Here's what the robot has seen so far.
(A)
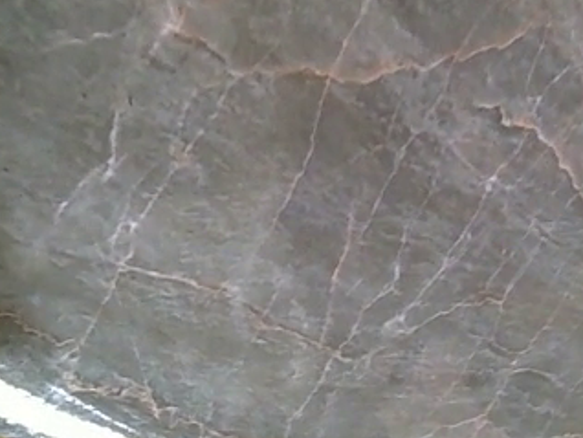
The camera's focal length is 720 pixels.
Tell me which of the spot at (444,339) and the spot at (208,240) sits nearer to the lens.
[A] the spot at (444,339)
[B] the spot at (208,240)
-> B
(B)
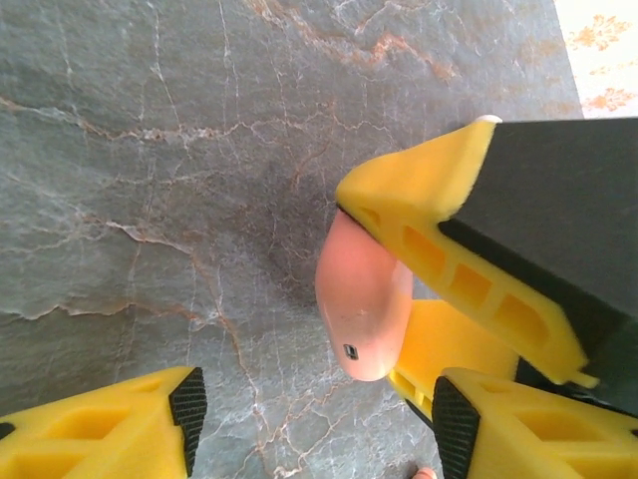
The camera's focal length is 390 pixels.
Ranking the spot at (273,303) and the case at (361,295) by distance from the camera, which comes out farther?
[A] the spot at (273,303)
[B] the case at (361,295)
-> A
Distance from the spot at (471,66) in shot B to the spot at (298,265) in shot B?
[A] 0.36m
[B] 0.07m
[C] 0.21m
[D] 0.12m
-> C
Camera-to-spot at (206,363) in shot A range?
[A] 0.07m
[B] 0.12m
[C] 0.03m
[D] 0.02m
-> B
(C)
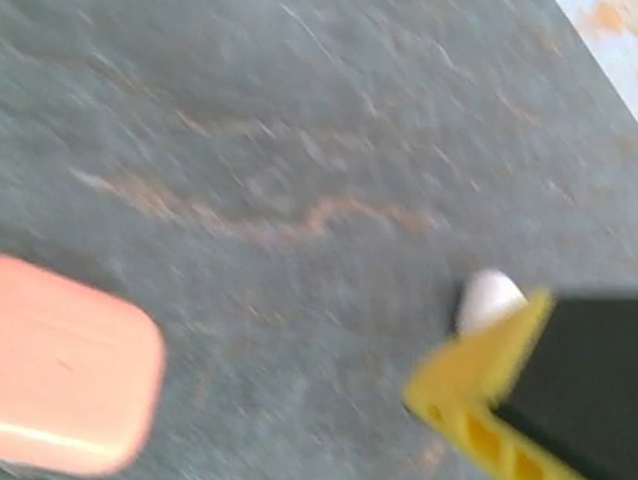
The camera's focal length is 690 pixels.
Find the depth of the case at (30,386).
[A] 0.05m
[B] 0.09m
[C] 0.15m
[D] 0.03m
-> C
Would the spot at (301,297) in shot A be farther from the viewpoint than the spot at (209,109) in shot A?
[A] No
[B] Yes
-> B
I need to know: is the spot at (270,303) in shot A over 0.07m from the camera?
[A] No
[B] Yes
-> B
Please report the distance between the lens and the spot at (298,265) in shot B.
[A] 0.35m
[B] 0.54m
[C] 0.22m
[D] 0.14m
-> D
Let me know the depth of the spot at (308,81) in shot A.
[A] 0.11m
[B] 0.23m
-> A
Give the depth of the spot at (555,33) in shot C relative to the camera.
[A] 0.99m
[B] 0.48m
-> B
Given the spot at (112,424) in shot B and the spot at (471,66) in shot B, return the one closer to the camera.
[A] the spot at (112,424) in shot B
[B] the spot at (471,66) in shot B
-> A
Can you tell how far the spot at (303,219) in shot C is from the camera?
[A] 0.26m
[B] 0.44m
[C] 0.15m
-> A
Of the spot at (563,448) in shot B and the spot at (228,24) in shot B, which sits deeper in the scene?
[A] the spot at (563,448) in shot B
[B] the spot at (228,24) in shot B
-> B
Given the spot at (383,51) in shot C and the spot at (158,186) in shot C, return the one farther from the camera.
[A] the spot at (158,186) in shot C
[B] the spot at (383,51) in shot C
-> B
